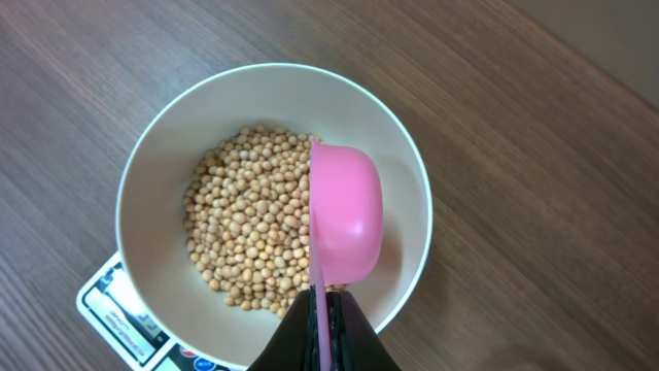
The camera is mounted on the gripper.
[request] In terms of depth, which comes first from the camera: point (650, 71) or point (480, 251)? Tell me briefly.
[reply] point (480, 251)
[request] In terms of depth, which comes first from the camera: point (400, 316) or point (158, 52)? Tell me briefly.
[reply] point (400, 316)
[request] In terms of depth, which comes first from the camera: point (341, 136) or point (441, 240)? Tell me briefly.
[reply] point (341, 136)
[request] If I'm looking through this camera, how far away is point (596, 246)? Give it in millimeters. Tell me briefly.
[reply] Approximately 292 mm.
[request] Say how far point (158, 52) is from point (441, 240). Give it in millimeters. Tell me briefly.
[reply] I'd say 310 mm.
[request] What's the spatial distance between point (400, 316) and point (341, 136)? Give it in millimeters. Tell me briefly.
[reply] Roughly 149 mm in a straight line.
